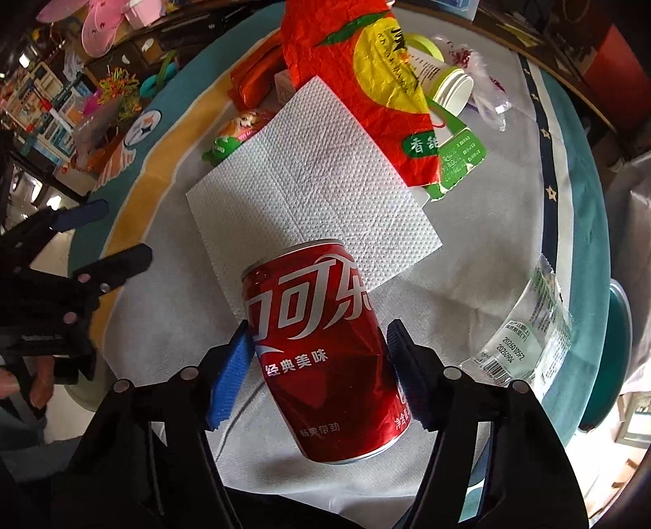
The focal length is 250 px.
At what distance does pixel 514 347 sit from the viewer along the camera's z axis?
11.1 cm

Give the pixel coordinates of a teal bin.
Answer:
(610, 366)

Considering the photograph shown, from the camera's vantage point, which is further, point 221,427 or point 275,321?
point 221,427

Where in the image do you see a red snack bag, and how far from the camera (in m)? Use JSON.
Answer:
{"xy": [365, 81], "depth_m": 0.120}

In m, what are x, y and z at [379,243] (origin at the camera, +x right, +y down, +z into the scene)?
(0.034, -0.011, 0.146)

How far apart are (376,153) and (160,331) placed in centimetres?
18.9

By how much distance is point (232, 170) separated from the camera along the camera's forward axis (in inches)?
6.63

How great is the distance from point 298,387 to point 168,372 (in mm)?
119

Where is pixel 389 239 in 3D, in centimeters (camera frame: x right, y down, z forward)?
(4.0, -1.3, 14.4)

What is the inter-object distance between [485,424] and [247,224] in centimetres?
22.0

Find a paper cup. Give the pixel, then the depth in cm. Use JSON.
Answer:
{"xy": [451, 89], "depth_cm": 13.2}

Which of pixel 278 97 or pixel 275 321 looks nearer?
pixel 275 321

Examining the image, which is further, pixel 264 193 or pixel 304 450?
pixel 264 193

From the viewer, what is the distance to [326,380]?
3.52 inches

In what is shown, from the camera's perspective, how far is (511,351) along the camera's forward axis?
11.1 cm

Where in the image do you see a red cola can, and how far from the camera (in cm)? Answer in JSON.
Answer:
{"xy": [321, 357], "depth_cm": 9.2}

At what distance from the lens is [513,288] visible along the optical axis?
140 millimetres

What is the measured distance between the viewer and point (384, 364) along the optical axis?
94 millimetres

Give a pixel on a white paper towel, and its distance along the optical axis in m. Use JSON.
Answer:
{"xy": [309, 179], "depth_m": 0.152}

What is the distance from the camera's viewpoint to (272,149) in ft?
0.517

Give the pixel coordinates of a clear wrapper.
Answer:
[524, 330]

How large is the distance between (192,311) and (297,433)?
11.0cm

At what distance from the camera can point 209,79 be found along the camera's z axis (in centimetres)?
21.7
